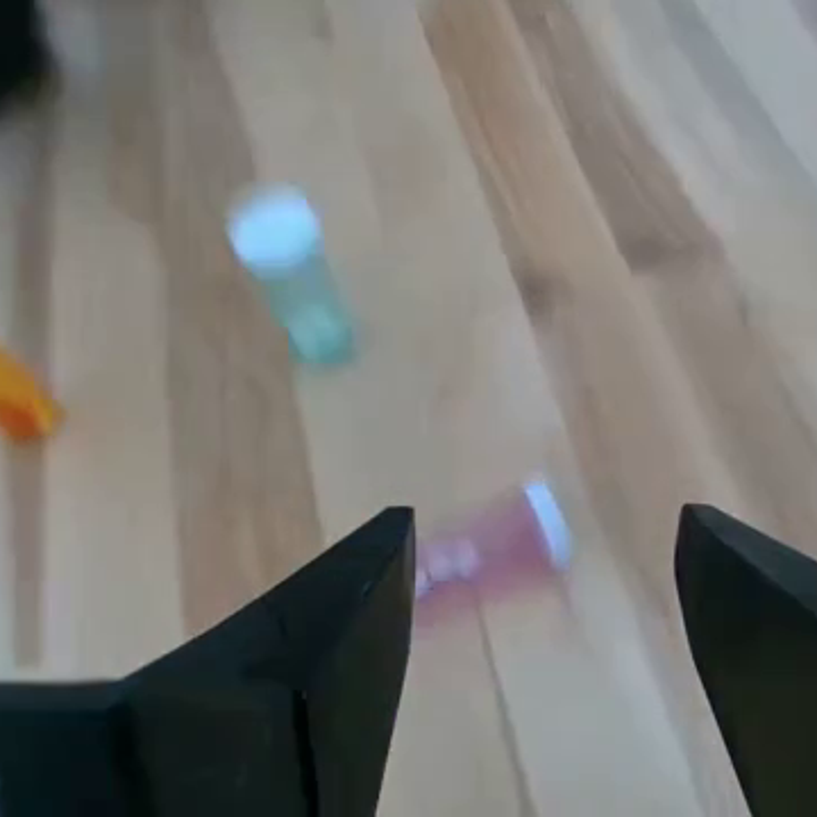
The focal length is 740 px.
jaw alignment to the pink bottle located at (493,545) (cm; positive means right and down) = (-0.7, 6.6)
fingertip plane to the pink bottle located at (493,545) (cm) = 10.7
